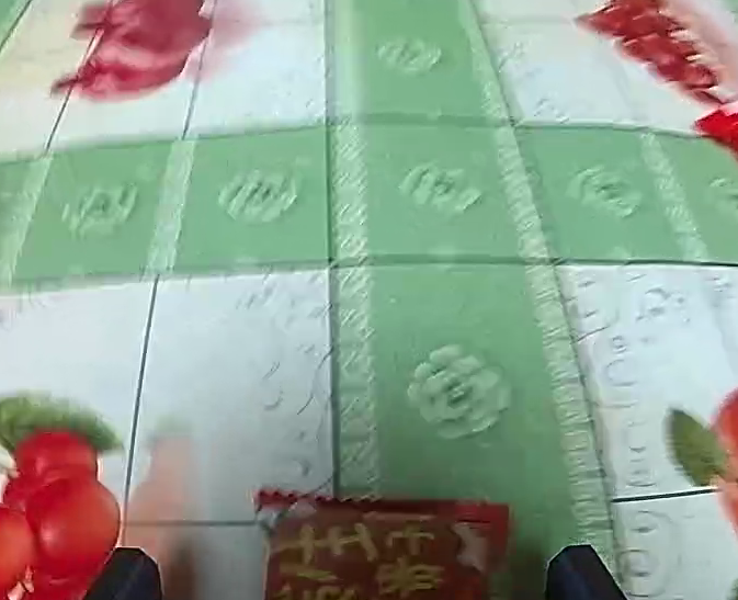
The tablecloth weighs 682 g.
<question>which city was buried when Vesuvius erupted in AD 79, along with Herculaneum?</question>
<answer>Pompeii was buried in that eruption.</answer>
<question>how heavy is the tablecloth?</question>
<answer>682 g</answer>
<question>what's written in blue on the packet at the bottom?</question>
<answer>The writing on the packet is yellowish, not blue.</answer>
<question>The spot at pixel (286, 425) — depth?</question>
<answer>15.0cm</answer>
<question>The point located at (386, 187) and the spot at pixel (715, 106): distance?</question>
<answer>13.9cm</answer>
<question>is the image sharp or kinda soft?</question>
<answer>soft and a bit blurry</answer>
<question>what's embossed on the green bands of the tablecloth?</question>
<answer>flower-like rosettes</answer>
